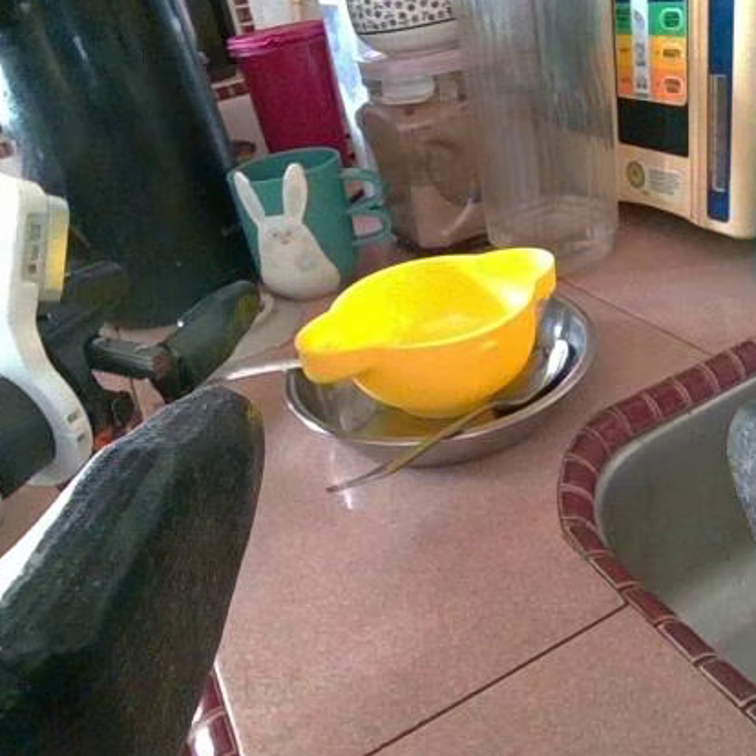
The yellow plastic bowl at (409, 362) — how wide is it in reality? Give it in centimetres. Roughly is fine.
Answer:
11 cm
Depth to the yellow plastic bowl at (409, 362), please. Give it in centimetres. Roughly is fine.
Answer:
34 cm
